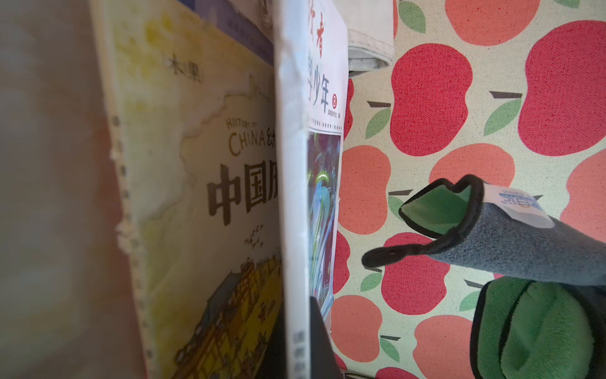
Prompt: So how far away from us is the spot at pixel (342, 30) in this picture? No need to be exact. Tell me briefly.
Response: Depth: 155 millimetres.

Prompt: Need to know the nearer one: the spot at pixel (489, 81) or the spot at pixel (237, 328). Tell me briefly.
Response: the spot at pixel (237, 328)

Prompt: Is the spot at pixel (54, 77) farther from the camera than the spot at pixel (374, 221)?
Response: no

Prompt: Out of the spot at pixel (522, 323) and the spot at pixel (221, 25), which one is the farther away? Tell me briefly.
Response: I'd go with the spot at pixel (522, 323).

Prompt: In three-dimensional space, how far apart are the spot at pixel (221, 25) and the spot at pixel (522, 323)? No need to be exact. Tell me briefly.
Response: Around 306 millimetres.

